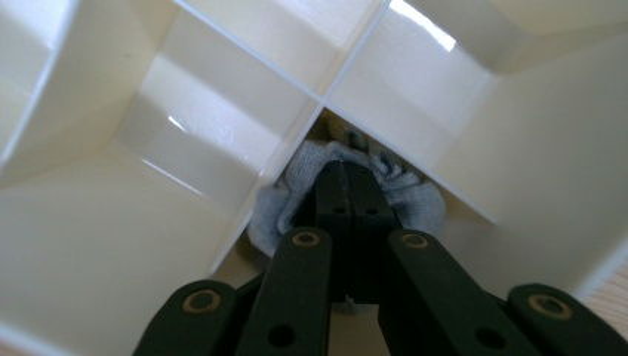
**Which one is closer to the lens, the bunched grey cloth or the spot at pixel (x=212, y=190), in this image? Reply in plain English.**
It looks like the bunched grey cloth is nearer.

**For this image, determine the depth of the spot at pixel (x=62, y=276). Reply in plain English.**
Estimated at 7.2 cm.

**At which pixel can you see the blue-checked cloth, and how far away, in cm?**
I don't see a blue-checked cloth.

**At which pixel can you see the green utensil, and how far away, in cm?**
I can't spot any green utensil.

